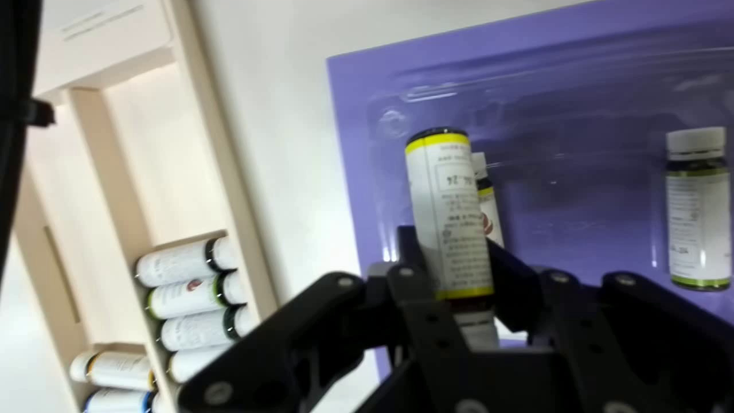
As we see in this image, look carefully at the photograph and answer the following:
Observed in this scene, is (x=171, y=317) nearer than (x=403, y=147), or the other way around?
(x=403, y=147)

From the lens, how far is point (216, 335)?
0.911 feet

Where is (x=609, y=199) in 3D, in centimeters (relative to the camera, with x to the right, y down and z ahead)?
(13.2, -0.5, 23.0)

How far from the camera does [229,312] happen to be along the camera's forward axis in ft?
0.912

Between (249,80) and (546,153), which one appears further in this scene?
(249,80)

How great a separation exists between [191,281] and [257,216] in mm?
63

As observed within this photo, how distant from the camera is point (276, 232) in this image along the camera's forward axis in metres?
0.280

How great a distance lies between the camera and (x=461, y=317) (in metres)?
0.134

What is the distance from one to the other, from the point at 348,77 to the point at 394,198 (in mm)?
77

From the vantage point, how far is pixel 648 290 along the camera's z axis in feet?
0.388

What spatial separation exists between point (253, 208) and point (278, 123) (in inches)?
2.34

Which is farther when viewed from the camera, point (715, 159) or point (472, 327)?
point (715, 159)

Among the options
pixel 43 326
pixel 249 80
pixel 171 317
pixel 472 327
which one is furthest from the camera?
pixel 43 326

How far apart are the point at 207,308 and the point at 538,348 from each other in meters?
0.236

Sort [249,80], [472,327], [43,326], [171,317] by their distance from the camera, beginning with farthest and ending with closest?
[43,326], [171,317], [249,80], [472,327]

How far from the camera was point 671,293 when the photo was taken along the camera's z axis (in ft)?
0.382

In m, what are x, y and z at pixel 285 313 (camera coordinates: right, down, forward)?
(-0.021, 0.026, 0.105)

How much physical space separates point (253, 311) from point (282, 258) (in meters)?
0.039

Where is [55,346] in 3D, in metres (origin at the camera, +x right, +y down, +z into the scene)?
(-0.235, 0.103, 0.317)

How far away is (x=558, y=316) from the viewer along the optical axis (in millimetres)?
98

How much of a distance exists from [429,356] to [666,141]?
8.12 inches

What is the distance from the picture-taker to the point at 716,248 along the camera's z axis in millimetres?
207

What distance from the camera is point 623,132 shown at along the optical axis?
0.223 meters
